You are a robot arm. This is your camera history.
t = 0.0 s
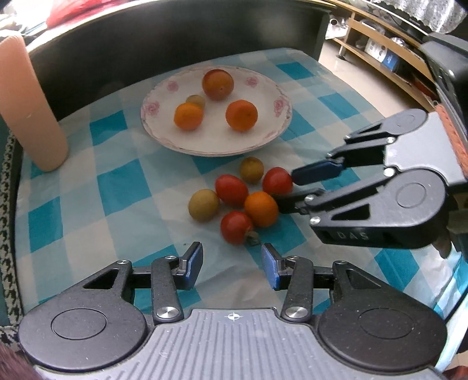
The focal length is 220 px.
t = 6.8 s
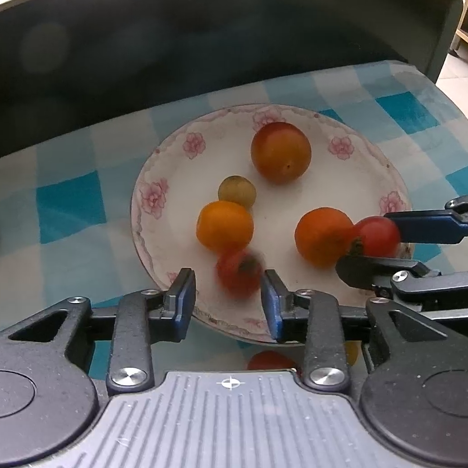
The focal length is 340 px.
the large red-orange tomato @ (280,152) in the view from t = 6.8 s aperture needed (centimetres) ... 4.3
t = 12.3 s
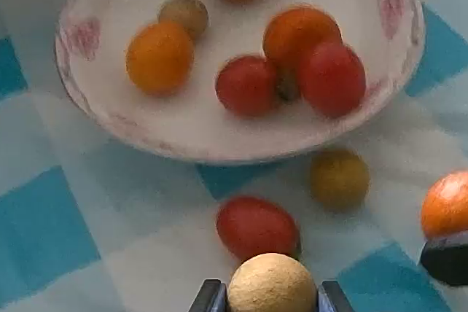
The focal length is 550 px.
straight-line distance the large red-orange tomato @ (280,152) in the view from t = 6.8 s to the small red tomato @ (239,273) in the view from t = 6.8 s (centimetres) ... 8.9
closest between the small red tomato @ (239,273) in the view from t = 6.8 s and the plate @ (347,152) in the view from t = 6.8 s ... small red tomato
